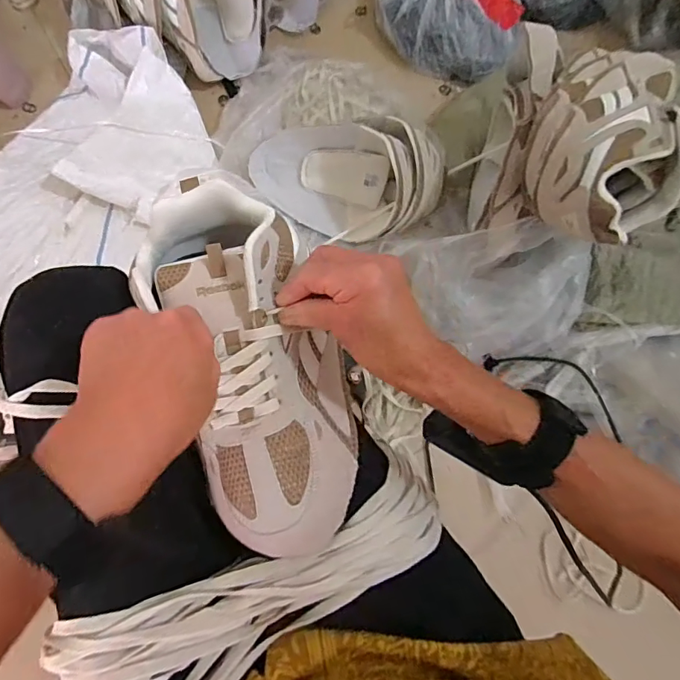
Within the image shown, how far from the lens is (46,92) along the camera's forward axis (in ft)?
2.306

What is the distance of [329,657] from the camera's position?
337 mm

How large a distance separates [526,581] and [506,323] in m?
0.369

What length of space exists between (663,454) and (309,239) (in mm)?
547

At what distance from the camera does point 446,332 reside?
699mm

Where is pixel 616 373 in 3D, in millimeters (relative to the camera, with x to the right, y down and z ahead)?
(366, 35, 705)

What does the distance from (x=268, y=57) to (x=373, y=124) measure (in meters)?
0.282

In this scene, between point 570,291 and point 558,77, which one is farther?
point 570,291

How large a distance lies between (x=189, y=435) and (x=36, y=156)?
2.146 ft

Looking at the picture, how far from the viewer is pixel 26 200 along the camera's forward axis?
2.018 ft

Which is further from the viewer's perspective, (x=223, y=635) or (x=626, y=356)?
(x=626, y=356)

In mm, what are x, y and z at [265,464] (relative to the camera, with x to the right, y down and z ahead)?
(-51, 78, 316)

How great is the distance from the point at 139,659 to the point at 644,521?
30.8cm

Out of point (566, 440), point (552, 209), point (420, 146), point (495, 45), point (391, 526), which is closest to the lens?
point (566, 440)

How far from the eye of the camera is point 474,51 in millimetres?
789

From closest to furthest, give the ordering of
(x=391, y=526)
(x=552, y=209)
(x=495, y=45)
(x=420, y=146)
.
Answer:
(x=391, y=526), (x=552, y=209), (x=420, y=146), (x=495, y=45)

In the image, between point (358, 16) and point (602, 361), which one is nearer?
point (602, 361)

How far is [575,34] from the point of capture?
0.865m

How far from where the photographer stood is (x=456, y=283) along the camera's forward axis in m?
0.675

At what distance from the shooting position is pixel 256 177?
706 millimetres

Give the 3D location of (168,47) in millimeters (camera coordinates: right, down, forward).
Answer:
(-300, -512, 721)

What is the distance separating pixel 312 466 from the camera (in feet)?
1.077

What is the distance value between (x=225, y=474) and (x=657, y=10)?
1.059 m
